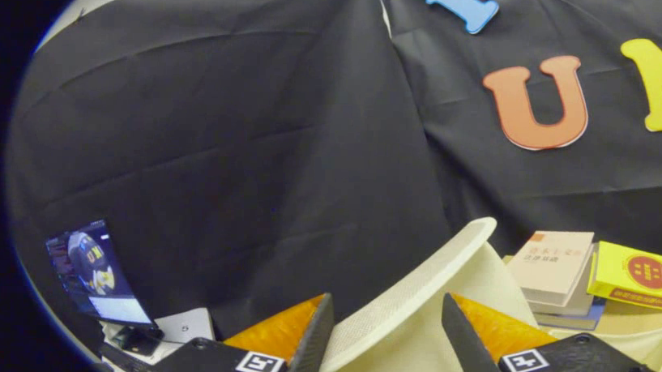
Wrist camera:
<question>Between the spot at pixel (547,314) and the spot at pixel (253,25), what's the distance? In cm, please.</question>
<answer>The distance of the spot at pixel (547,314) from the spot at pixel (253,25) is about 119.4 cm.</answer>
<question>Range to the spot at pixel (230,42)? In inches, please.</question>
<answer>Measured from the camera, the spot at pixel (230,42) is 26.2 in away.</answer>
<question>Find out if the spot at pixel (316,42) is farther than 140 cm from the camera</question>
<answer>no</answer>
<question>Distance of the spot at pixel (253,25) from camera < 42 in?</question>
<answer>yes</answer>
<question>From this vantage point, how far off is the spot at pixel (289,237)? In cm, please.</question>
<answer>From the viewpoint of this photo, the spot at pixel (289,237) is 76.4 cm away.</answer>
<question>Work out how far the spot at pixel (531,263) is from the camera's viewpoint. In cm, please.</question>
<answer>In this image, the depth of the spot at pixel (531,263) is roughly 39.9 cm.</answer>
